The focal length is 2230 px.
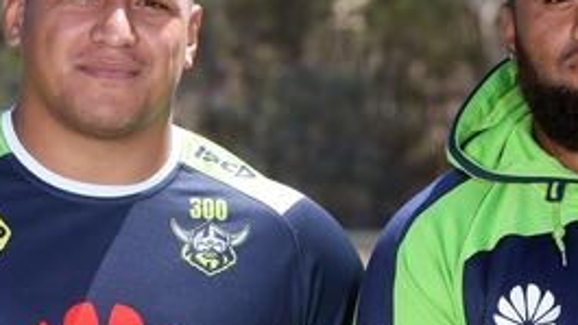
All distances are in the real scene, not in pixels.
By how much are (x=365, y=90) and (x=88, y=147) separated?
49927 mm

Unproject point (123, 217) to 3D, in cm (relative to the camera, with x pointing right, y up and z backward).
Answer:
(-32, -11, -433)

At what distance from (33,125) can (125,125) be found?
0.70 ft

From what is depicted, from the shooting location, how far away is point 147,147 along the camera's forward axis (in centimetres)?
438

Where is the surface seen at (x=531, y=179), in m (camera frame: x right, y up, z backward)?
(0.44, -0.03, -4.08)

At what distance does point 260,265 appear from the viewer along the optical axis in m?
4.40

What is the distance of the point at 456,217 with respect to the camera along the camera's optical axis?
13.4 feet

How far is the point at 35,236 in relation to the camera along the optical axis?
430 cm

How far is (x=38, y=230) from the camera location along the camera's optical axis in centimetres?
431

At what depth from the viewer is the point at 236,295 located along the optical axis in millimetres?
4348

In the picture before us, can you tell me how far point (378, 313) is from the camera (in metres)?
4.05

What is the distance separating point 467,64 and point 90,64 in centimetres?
5068

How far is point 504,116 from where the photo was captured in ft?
13.8

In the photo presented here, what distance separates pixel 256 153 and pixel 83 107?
163ft

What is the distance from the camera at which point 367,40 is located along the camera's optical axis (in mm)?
58742

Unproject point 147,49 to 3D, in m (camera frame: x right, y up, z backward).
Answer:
(-0.27, 0.22, -4.30)

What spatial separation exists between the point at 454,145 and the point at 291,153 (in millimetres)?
49500

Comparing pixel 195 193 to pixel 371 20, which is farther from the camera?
pixel 371 20

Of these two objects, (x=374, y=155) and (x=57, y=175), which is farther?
(x=374, y=155)

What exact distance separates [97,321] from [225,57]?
55768 mm
